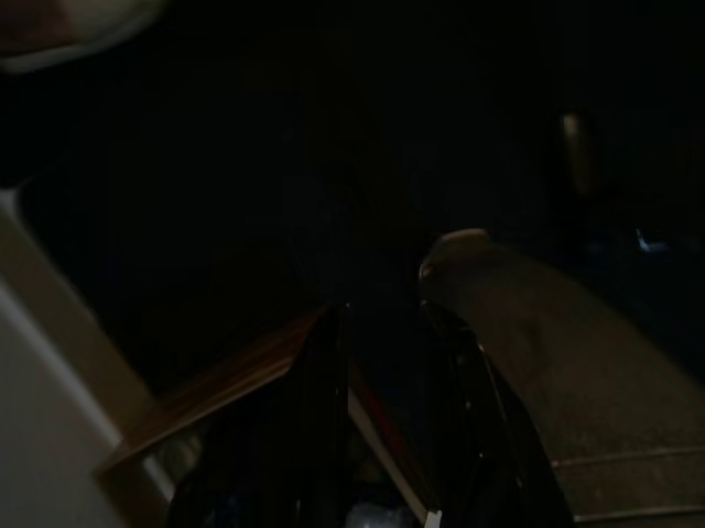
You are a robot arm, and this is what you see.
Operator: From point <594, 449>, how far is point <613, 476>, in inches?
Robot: About 0.3 inches, straight-line.
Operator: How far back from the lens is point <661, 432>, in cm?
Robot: It's 10.0 centimetres away.
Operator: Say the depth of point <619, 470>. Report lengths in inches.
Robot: That's 3.7 inches.
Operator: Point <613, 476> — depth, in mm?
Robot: Somewhere near 94 millimetres.
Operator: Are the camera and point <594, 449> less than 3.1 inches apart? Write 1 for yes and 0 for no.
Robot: 0
